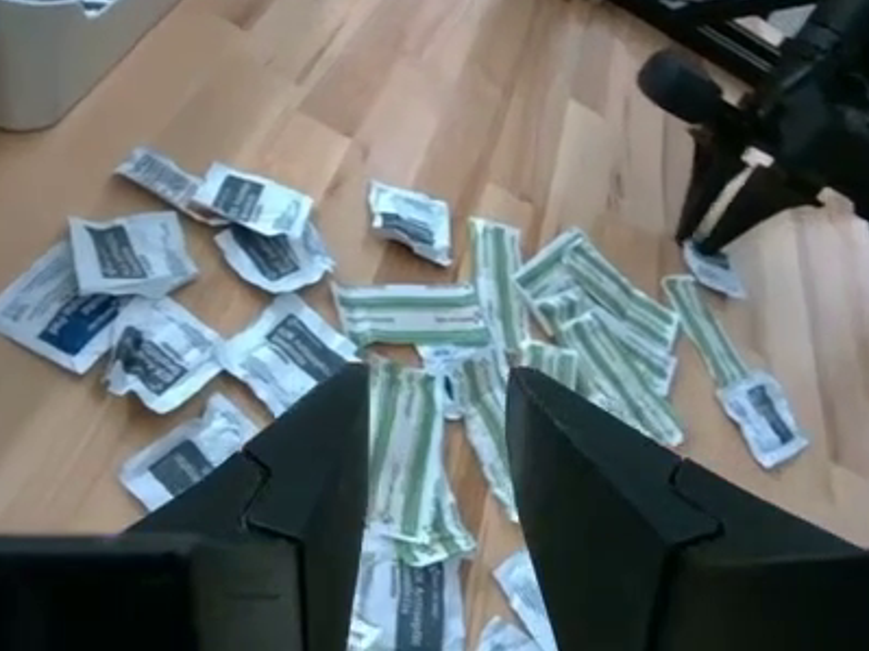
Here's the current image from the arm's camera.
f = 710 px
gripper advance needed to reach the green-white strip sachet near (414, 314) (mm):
242
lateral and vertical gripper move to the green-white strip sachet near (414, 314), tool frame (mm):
5 to the right / 83 down
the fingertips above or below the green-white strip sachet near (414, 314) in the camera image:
below
